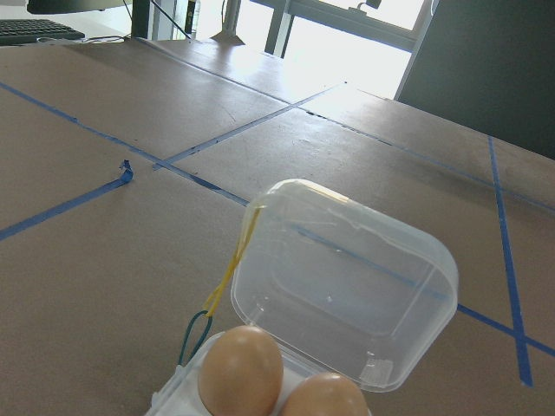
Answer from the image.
[request] Where along the depth axis is point (240, 68), counting from the camera in centimeters?
[reply] 96.3 cm
[request] Where along the depth axis is point (294, 251), counting from the camera in centimeters?
[reply] 21.6 cm
[request] Where along the depth axis is point (71, 334), counting from the camera in centimeters?
[reply] 24.9 cm
[request] Where along the depth axis is point (260, 174), counting from the camera in centimeters?
[reply] 50.5 cm
[request] Where along the depth axis is point (548, 382), counting from the camera in centimeters?
[reply] 32.6 cm
[request] Where along the depth axis is point (51, 383), counting from the camera in centimeters?
[reply] 22.0 cm
